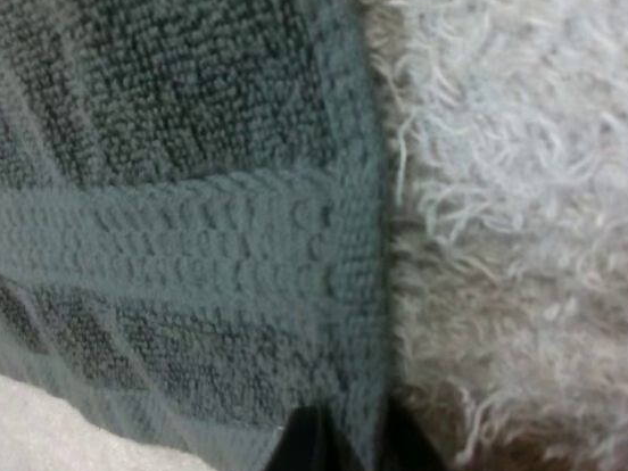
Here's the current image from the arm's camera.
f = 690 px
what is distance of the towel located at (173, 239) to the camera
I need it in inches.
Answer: Somewhere near 5.6 inches.
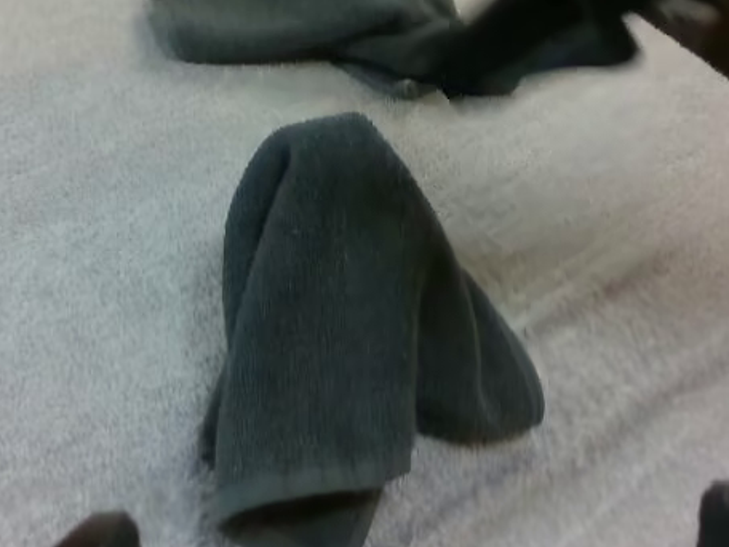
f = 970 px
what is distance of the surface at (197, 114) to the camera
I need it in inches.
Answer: Somewhere near 23.2 inches.
